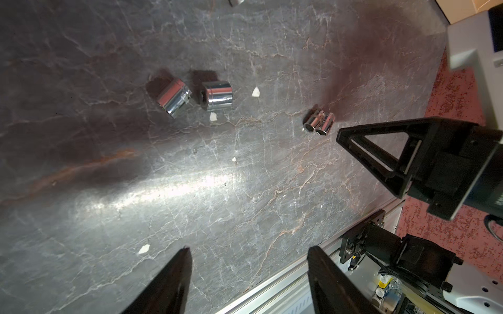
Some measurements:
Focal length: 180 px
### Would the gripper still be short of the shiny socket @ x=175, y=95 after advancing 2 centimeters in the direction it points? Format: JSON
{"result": true}

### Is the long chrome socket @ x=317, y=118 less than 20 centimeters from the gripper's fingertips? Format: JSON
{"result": true}

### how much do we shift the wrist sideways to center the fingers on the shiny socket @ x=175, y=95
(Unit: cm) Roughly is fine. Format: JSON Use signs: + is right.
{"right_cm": -5}

